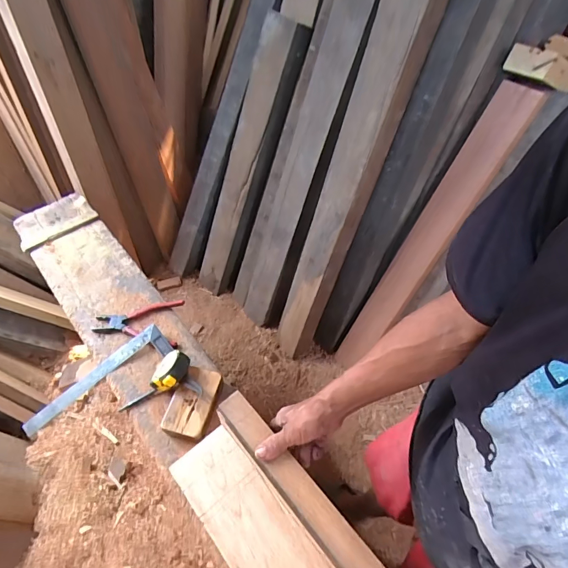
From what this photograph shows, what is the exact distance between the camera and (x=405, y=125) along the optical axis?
94.3cm

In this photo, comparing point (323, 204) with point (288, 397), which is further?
point (288, 397)

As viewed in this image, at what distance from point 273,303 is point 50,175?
2.711 feet

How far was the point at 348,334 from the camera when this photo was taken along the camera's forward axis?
1.335 meters

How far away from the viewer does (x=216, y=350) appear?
1.390 meters

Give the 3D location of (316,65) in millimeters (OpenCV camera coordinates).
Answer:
(90, -603, 1058)

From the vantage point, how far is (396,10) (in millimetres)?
798

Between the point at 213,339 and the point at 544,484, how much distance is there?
3.993 feet

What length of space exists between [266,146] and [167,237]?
1.806ft

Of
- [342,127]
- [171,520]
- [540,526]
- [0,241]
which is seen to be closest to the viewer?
[540,526]

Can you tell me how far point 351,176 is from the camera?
38.78 inches

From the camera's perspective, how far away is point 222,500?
57.3 centimetres

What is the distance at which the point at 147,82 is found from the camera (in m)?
1.139

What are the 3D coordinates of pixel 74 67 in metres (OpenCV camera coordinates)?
(-0.555, -0.573, 1.015)

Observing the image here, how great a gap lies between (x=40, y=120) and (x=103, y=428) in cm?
85.9

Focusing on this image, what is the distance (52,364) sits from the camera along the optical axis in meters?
1.263

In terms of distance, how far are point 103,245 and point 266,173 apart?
1.933 feet

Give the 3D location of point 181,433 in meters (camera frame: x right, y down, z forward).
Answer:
(-0.175, 0.256, 0.658)

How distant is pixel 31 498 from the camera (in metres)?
0.903

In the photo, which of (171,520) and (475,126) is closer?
(171,520)

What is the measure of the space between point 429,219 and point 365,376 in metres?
0.743

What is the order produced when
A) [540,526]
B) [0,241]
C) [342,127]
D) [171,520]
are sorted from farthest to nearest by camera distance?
[0,241] > [342,127] > [171,520] > [540,526]
